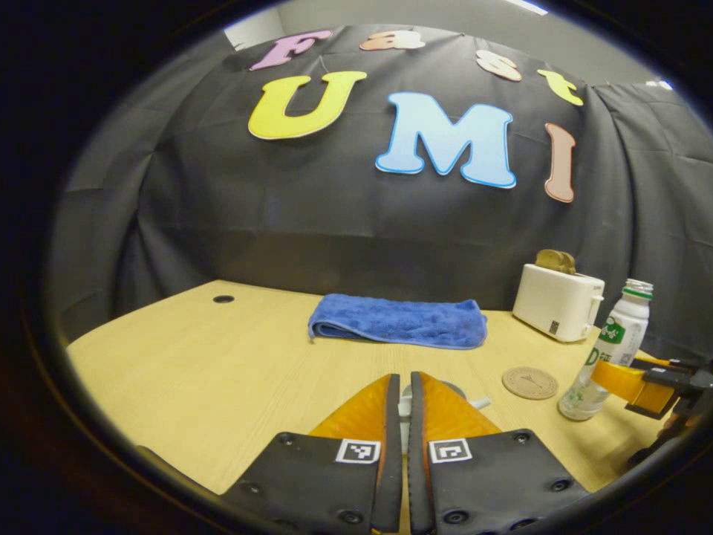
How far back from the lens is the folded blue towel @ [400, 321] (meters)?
About 0.447 m from the camera.

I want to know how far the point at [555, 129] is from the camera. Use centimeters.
Estimated at 45.2 cm.

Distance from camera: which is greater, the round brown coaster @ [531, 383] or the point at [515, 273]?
The point at [515, 273] lies farther out.

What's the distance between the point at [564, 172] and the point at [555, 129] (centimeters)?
Straight line: 19.5 cm.

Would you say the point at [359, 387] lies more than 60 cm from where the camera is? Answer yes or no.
No.

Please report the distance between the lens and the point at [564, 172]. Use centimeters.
I'd say 48.3 cm.

